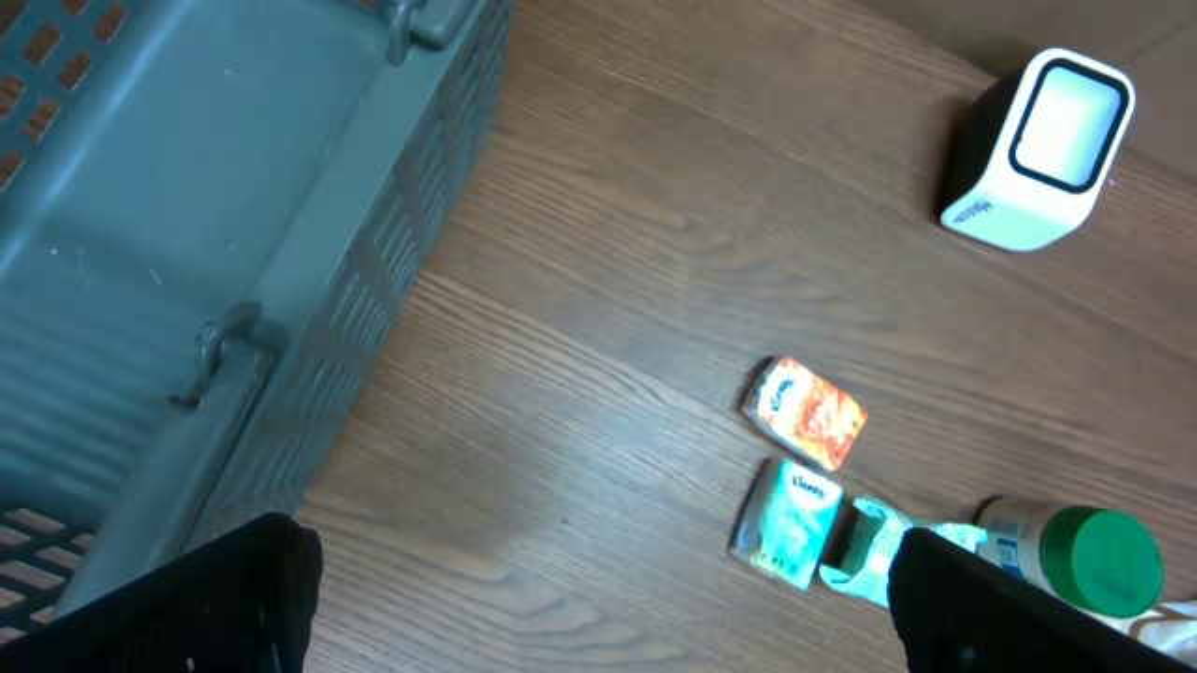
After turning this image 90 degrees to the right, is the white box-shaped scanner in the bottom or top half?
bottom
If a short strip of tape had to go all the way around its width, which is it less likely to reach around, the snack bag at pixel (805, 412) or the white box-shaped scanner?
the white box-shaped scanner
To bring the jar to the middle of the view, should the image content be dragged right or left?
left
